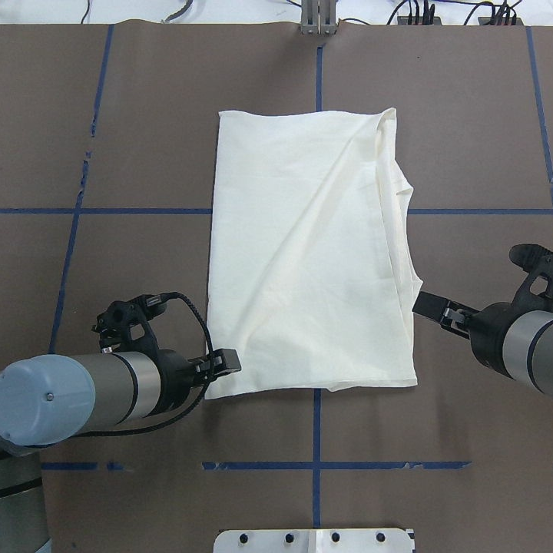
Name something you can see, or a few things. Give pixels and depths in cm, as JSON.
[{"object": "aluminium frame post", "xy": [317, 17], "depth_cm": 99.1}]
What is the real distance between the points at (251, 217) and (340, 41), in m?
0.411
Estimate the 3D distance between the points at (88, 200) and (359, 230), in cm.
45.4
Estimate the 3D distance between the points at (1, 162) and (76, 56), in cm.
24.8
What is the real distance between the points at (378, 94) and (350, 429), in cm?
59.5
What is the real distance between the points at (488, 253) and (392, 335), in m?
0.218
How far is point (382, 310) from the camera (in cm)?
82.8
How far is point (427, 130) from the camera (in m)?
0.961
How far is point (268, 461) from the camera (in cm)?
76.1
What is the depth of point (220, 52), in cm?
102.0
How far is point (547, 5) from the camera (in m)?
1.206
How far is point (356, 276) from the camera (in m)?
0.853
